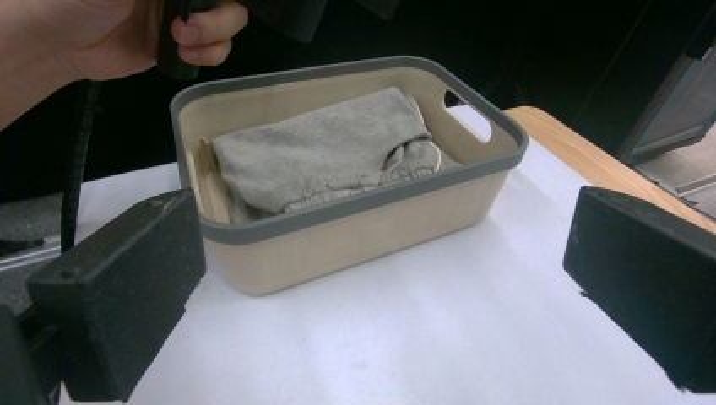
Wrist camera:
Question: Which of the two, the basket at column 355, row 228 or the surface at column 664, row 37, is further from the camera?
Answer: The surface at column 664, row 37

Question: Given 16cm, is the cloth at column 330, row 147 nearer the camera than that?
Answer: No

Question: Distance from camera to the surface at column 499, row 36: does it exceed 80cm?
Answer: Yes

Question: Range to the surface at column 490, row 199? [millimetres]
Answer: 322mm

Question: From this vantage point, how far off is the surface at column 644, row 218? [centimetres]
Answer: 6.6cm

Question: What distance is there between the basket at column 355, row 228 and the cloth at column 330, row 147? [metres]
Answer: 0.135m

